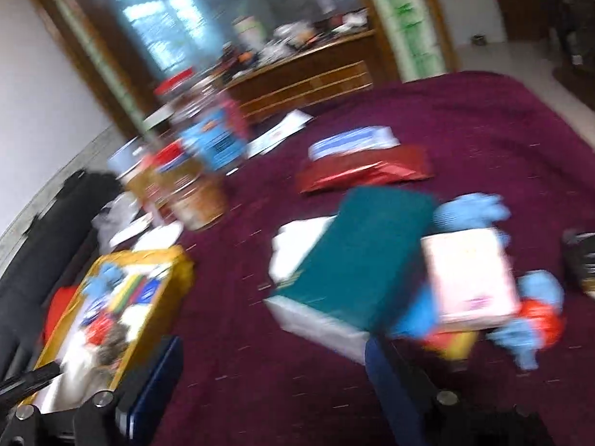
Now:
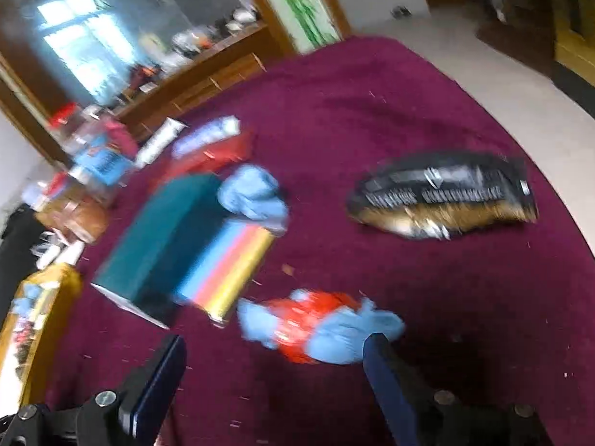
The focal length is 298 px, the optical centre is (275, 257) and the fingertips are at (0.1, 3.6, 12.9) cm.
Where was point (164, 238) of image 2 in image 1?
[397, 260]
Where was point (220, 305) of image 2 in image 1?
[460, 346]
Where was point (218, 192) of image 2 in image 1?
[440, 216]
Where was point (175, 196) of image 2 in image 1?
[388, 209]
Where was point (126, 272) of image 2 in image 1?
[346, 292]
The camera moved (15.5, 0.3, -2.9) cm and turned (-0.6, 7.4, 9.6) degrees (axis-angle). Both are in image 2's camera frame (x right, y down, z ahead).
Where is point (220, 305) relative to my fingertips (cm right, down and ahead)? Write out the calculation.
Same point in image 1: (460, 346)
Lens distortion: too large to triangulate
Depth ~ 21.8 cm
Right of the camera = (x - centre x) * depth / focal length = (220 - 275) * 21.8 / 298 = -4.0 cm
Down from the camera = (y - centre y) * depth / focal length = (305 - 257) * 21.8 / 298 = 3.5 cm
Offset = (right, down, depth) - fingertips = (-4.0, 3.5, 21.8) - (0.1, 3.6, 12.9) = (-4.1, -0.1, 8.9) cm
Between the fingers? no
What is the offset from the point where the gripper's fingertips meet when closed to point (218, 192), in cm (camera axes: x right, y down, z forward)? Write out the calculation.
Same point in image 1: (440, 216)
Lens distortion: too large to triangulate
Depth ~ 27.5 cm
Right of the camera ~ -5.5 cm
Down from the camera ~ -6.2 cm
Offset = (right, down, depth) - fingertips = (-5.5, -6.2, 27.5) - (0.1, 3.6, 12.9) = (-5.6, -9.8, 14.6) cm
Between the fingers? no
